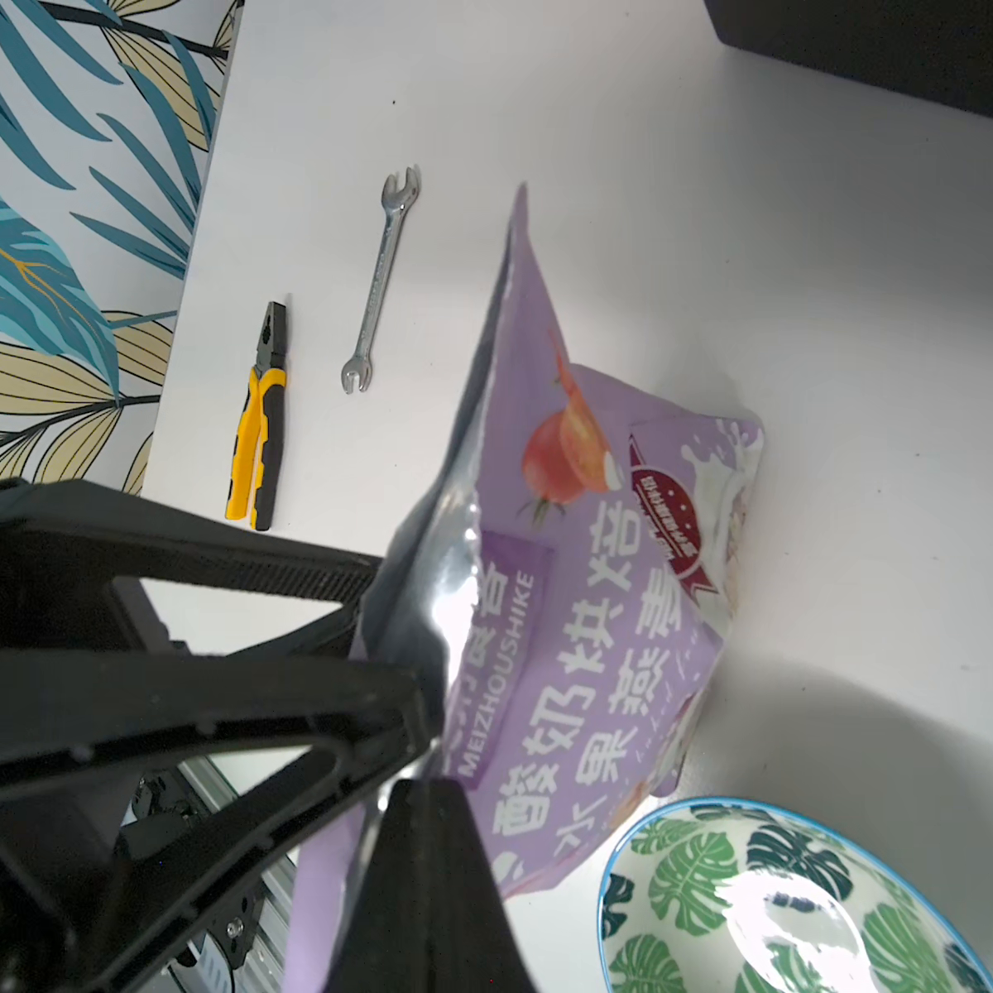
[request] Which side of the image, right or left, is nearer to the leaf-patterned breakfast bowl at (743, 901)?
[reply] right
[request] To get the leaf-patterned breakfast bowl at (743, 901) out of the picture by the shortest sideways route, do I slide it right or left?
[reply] right
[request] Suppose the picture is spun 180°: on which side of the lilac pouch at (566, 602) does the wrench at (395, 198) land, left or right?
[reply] right
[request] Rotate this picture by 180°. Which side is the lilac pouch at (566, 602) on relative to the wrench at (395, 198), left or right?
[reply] left
